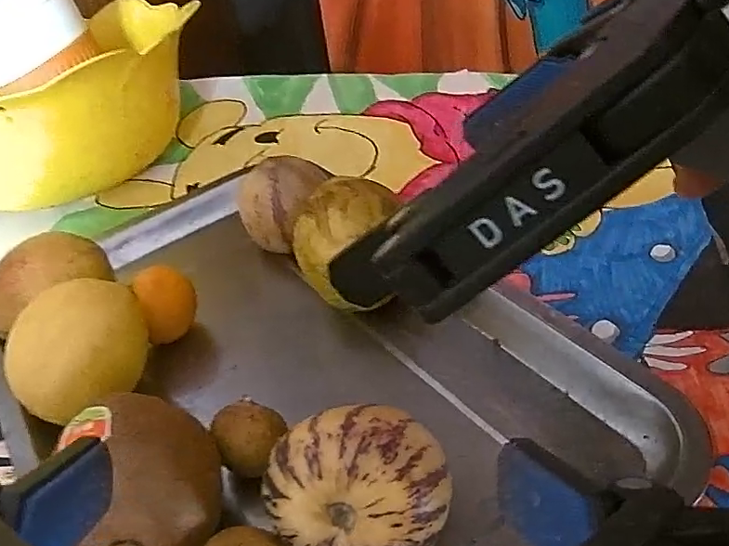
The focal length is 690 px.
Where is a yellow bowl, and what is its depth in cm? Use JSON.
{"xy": [58, 128], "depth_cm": 37.9}
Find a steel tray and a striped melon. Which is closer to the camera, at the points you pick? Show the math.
Steel tray: at (318, 342), depth ≈ 28.8 cm
Striped melon: at (359, 490), depth ≈ 17.4 cm
Compare the depths: 17.4 < 28.8
Closer to the camera: striped melon
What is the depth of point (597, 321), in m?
0.259
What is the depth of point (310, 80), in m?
0.542
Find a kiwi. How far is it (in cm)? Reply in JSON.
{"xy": [150, 495], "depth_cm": 18.8}
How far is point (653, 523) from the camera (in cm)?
8.0
